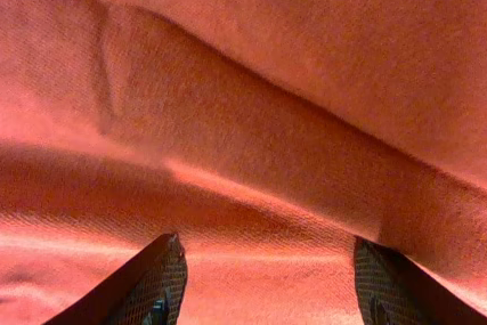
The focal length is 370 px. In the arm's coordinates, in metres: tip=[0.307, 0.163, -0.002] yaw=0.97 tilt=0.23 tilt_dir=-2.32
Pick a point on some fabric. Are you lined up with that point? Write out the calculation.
Fabric: at (269, 84)
Where the gripper would land: (272, 240)
Offset right in the picture ≈ -0.001 m
Offset up in the picture ≈ 0.043 m
Picture right, in the arm's axes = (cos(yaw), sin(yaw)) = (cos(0.97), sin(0.97)) = (0.565, 0.825)
Picture up, in the arm's axes = (-sin(yaw), cos(yaw)) = (-0.825, 0.565)
Move = offset right · picture right + offset up · picture up = -0.001 · (0.565, 0.825) + 0.043 · (-0.825, 0.565) = (-0.036, 0.023) m
Goal = tip + move = (0.307, 0.163) + (-0.036, 0.023) = (0.271, 0.186) m
Length of the move = √((-0.036)² + 0.023²) = 0.043 m
Lined up (within 0.02 m)? 0.043 ≥ 0.02, so no
